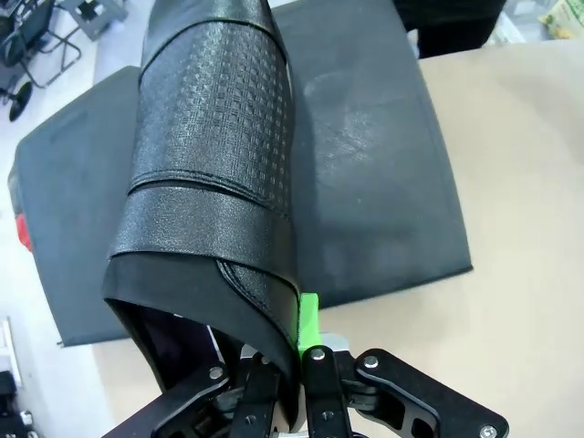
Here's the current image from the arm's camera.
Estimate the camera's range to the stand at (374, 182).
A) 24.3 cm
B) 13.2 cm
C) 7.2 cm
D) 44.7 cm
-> A
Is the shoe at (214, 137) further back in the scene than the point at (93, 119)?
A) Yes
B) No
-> B
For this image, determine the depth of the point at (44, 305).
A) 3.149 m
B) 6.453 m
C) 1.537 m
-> C
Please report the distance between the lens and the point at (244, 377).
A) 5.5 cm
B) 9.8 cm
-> B
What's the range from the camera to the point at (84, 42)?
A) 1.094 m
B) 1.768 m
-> B
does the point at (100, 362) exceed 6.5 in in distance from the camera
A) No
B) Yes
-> B
